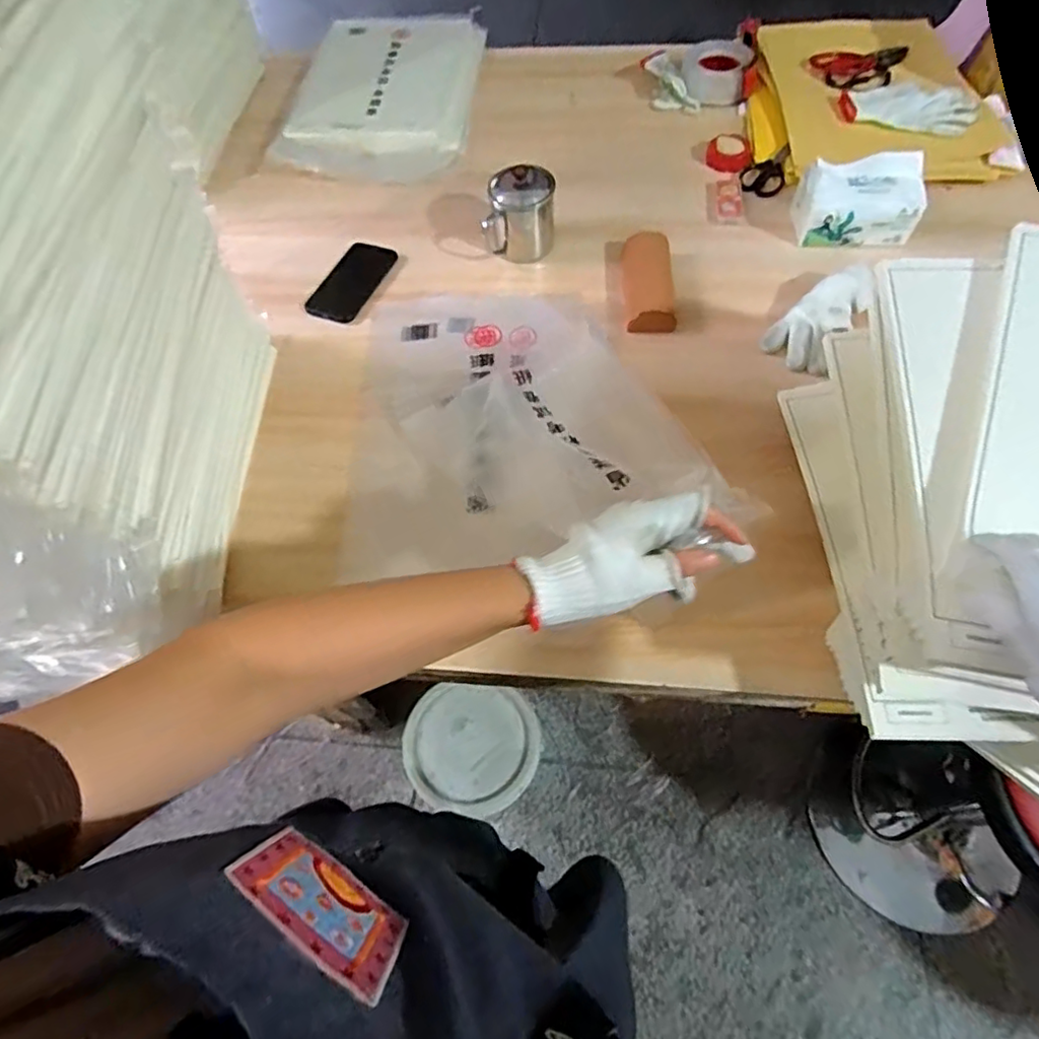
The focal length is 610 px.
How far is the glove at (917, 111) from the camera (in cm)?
93.6
